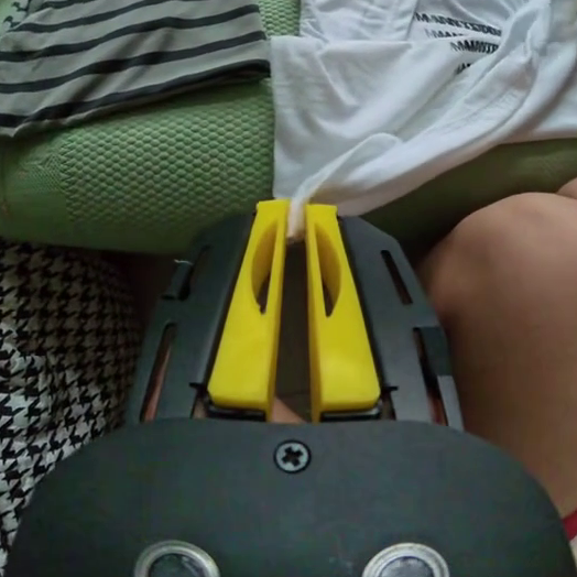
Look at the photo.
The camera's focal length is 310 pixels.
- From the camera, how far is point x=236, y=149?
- 22.7 cm.
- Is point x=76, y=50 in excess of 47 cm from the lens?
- No.
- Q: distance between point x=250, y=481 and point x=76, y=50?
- About 34.8 cm, straight-line.
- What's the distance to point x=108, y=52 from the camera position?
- Close to 19.4 cm.
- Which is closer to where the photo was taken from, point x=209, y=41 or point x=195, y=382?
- Pretty sure it's point x=195, y=382.
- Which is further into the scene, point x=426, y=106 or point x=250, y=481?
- That's point x=426, y=106.
